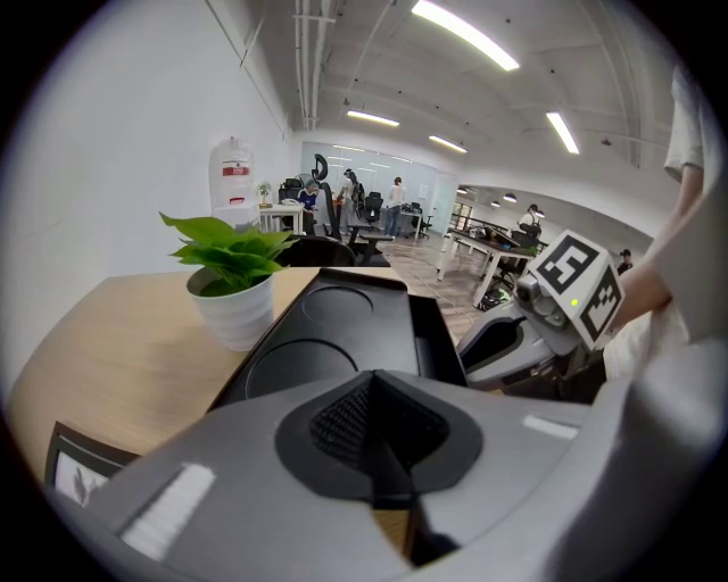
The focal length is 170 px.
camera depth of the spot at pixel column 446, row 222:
5.04 m.
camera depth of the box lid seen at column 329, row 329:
0.16 m.
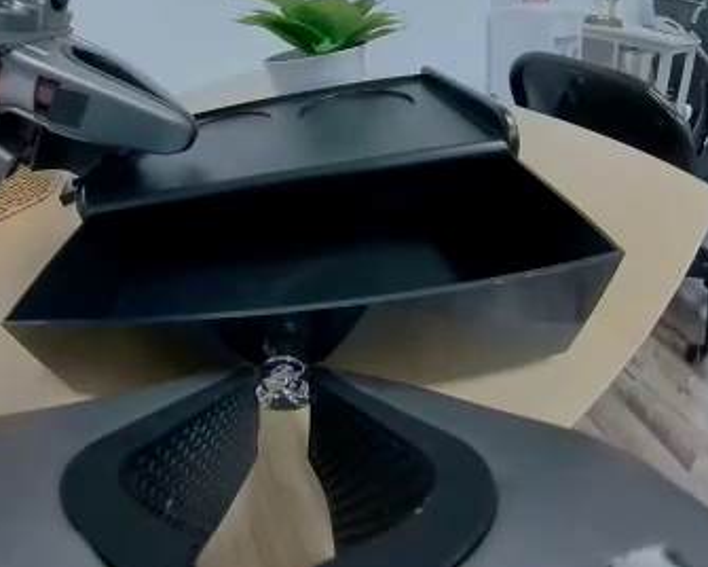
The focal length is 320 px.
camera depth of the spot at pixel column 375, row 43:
0.90 m.
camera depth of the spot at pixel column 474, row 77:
1.18 m.
